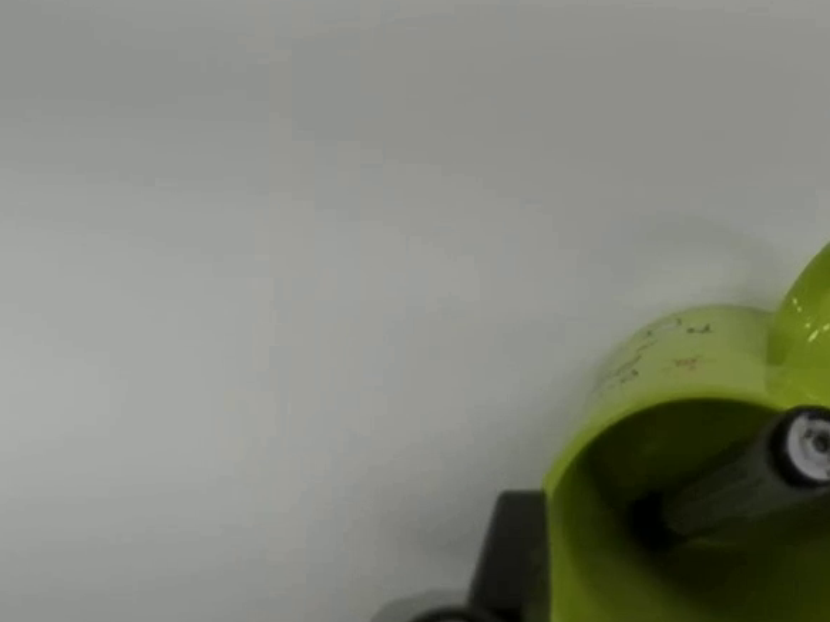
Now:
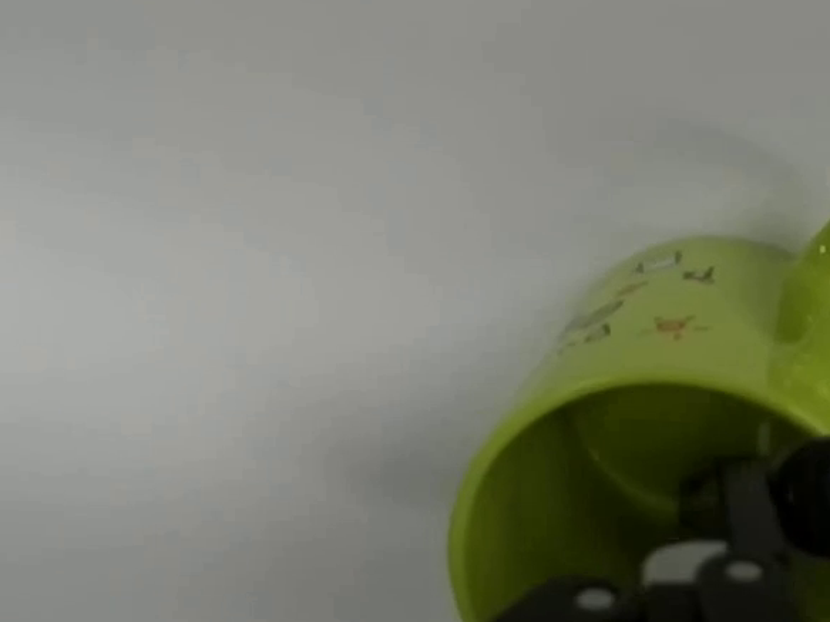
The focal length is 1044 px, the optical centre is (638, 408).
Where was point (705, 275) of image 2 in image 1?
[704, 329]
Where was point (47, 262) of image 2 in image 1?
[147, 390]
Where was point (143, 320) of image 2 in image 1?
[230, 431]
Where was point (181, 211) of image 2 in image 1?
[262, 334]
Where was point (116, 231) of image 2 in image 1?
[206, 357]
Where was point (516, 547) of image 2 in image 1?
[575, 564]
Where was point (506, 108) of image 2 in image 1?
[527, 221]
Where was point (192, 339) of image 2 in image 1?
[274, 442]
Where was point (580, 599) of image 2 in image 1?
on the gripper
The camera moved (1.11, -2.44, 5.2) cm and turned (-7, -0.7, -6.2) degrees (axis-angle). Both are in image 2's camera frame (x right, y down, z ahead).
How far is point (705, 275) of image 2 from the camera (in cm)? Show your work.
Match in image 1: (704, 329)
Lens distortion: small
With the camera's turn undone = (704, 329) rotated by (7, 0.7, 6.2) degrees = (733, 207)
Shift in y = 207 - 275 = -68 px
Pixels from centre = 207 - 408 = -201 px
Depth = (focal length * move down - pixels from centre * move ahead) / shift = (1044 * (-2.44) - (-201) * 5.2) / (-68) = (-2547.36 - (-1045.2)) / (-68) = -1502.16 / (-68) = 22.1 cm
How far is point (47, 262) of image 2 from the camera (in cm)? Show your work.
Match in image 1: (147, 390)
Lens distortion: small
With the camera's turn undone = (147, 390) rotated by (7, 0.7, 6.2) degrees = (168, 209)
Shift in x = 168 - 47 = 121 px
Pixels from centre = 168 - 638 = -470 px
Depth = (focal length * move right - pixels from centre * move ahead) / shift = (1044 * 1.11 - (-470) * 5.2) / 121 = (1158.84 - (-2444)) / 121 = 3602.84 / 121 = 29.8 cm
